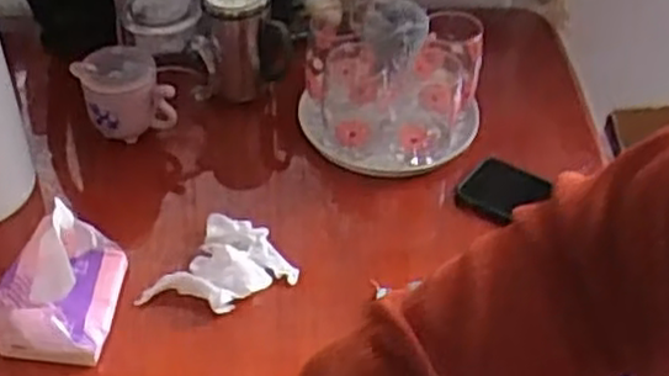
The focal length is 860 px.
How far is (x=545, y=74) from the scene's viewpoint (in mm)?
1257

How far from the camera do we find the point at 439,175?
3.043ft

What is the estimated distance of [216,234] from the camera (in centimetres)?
81.4

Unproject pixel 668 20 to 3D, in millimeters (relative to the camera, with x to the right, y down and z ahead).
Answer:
(440, -219, 1256)

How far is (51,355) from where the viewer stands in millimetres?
703

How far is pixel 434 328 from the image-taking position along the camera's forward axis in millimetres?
349

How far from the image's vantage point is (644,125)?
3.407ft

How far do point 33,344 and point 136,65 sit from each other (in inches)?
13.50

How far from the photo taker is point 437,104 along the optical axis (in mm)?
926

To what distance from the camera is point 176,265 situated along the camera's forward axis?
81.8 centimetres

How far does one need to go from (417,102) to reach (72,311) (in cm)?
43.4

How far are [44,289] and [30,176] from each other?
22.9cm

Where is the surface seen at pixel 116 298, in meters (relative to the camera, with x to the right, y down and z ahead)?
(-0.197, 0.100, 0.755)

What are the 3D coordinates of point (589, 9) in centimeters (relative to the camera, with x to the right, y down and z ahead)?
(32.8, -22.9, 121.7)

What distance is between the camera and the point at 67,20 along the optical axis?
0.996 m

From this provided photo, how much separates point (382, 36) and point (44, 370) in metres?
0.463

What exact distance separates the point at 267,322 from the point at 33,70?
646mm
